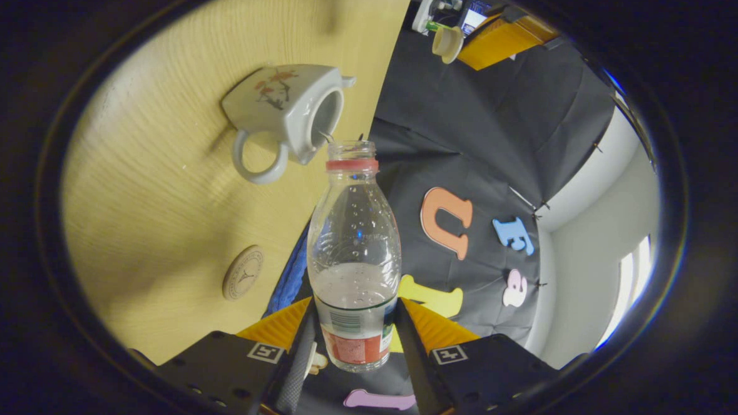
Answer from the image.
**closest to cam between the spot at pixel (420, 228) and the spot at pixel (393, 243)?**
The spot at pixel (393, 243).

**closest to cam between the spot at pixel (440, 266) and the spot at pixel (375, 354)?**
The spot at pixel (375, 354).

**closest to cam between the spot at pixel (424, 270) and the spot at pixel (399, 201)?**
The spot at pixel (424, 270).

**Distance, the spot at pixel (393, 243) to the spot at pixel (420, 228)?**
28.6 inches.

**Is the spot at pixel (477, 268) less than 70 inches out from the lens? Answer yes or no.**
Yes.

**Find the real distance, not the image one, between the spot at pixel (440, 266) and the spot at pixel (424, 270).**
3.6 inches.

